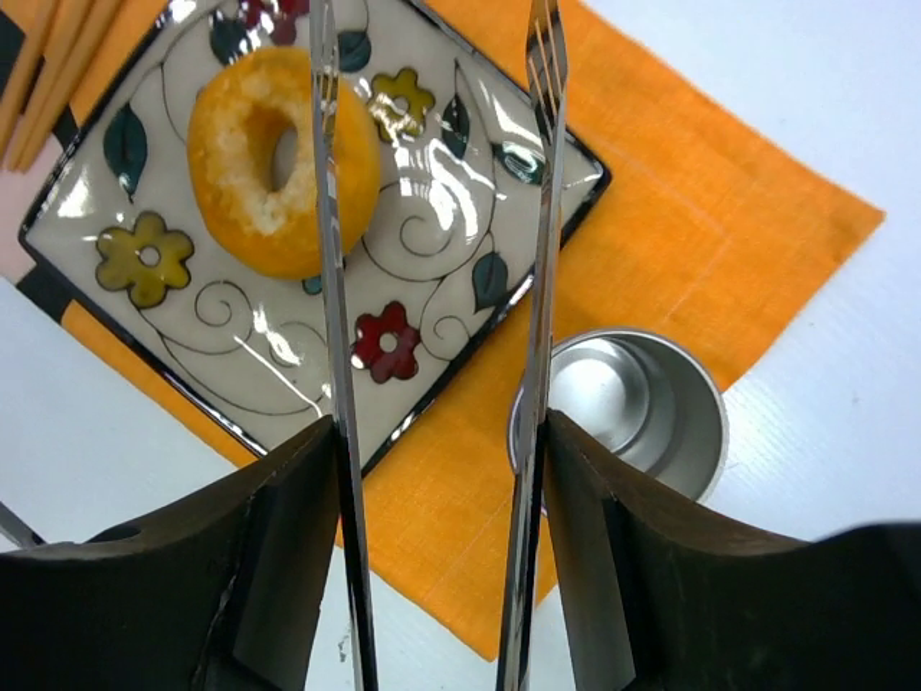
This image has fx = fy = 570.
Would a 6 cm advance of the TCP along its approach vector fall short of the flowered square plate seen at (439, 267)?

Yes

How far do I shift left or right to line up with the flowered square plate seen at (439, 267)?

0.5 cm to the left

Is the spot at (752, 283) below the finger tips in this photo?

No

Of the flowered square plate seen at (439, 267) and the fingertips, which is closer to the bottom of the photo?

The fingertips

